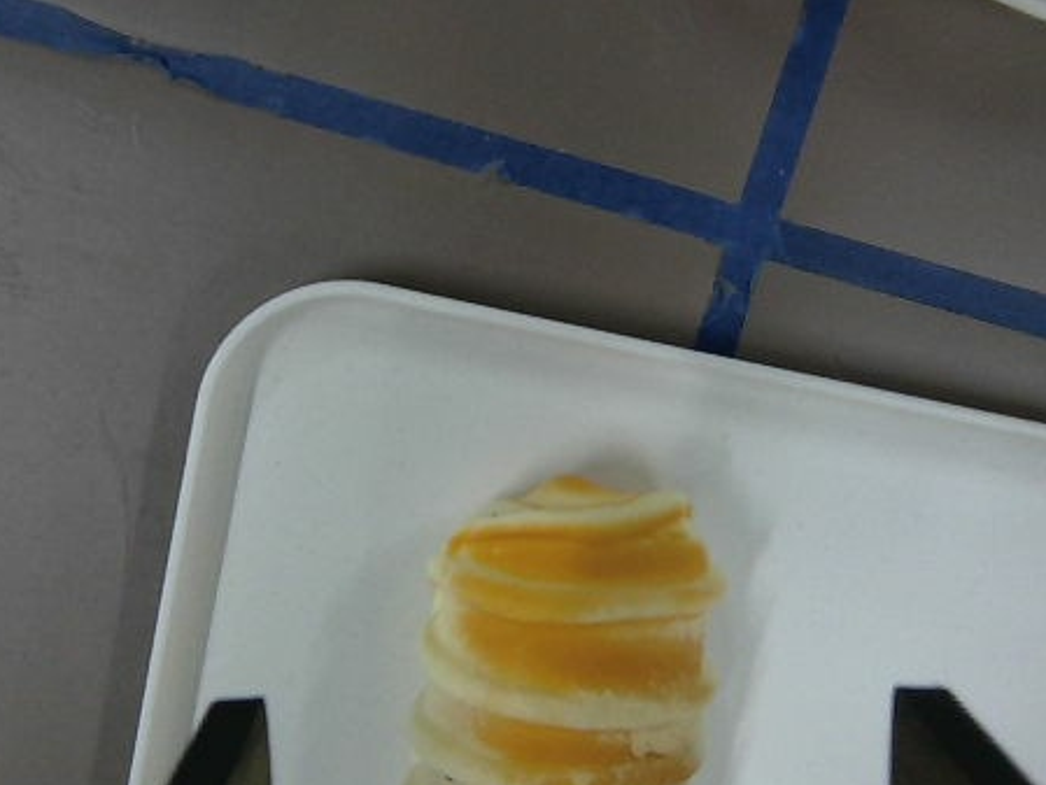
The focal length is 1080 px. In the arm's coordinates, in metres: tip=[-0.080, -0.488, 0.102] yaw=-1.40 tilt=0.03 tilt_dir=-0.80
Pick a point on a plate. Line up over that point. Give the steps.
Plate: pixel (1040, 569)
Going straight down, the gripper lands at: (543, 580)
Error right in the picture ≈ 0.122 m
Error up in the picture ≈ -0.012 m
Picture right, in the arm's axes = (cos(yaw), sin(yaw)) = (cos(-1.40), sin(-1.40)) = (0.170, -0.985)
Picture up, in the arm's axes = (-sin(yaw), cos(yaw)) = (0.985, 0.170)
Move = error right × picture right + error up × picture up = 0.122 × (0.170, -0.985) + (-0.012) × (0.985, 0.170) = (0.009, -0.122) m
New position = tip + move = (-0.080, -0.488) + (0.009, -0.122) = (-0.071, -0.610) m
Distance to move = √(0.009² + (-0.122)²) = 0.122 m
Lined up before moving (within 0.02 m)? 0.122 ≥ 0.02, so no
